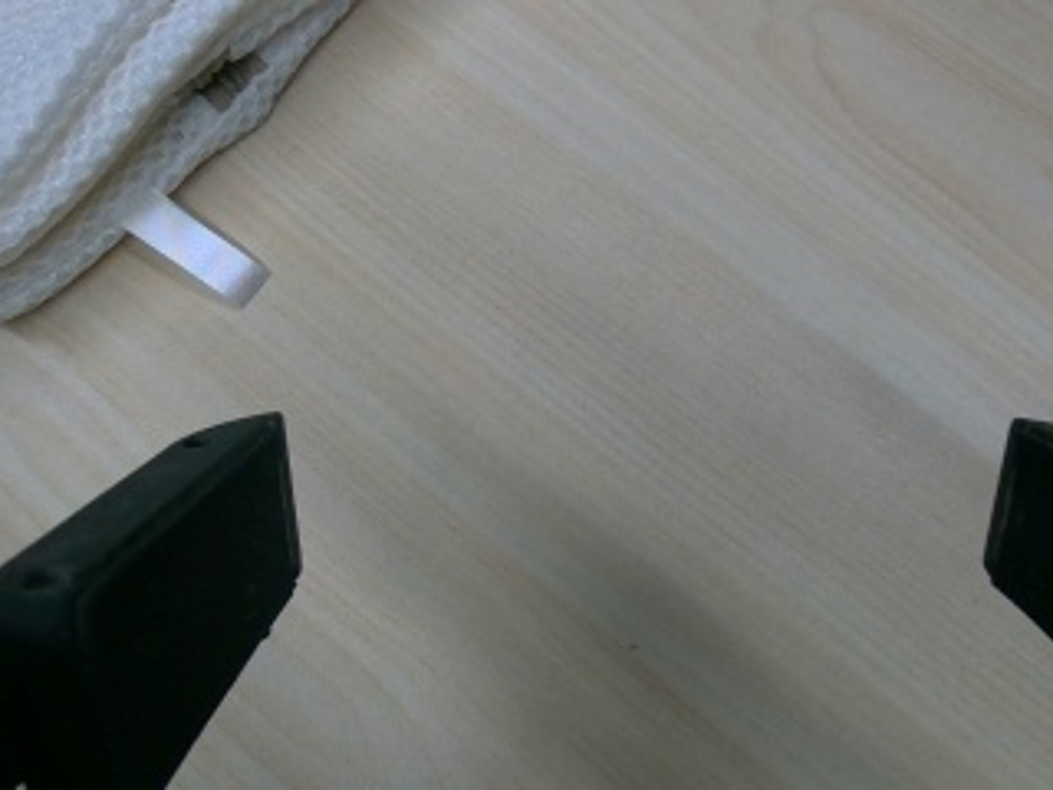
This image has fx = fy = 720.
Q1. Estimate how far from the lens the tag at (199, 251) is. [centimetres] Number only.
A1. 16

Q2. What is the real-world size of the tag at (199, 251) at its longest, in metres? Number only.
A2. 0.03

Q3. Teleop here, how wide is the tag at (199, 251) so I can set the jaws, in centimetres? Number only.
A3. 1

